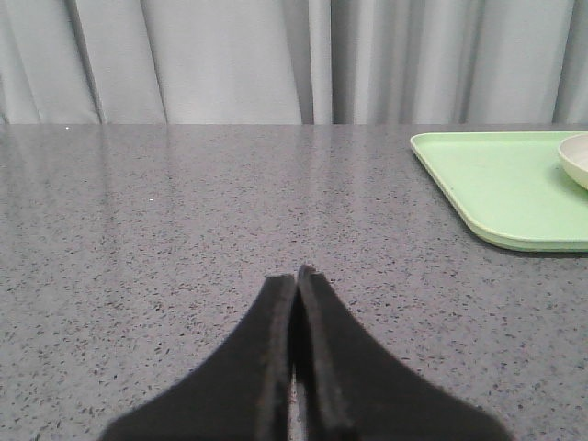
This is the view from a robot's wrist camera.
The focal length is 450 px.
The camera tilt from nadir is 64 degrees.
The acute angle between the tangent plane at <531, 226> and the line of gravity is 89 degrees.
